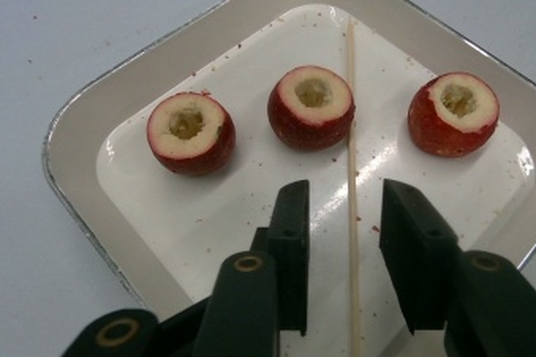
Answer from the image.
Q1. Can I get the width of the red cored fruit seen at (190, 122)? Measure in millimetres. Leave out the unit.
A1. 29

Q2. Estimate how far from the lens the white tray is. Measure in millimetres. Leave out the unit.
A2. 121

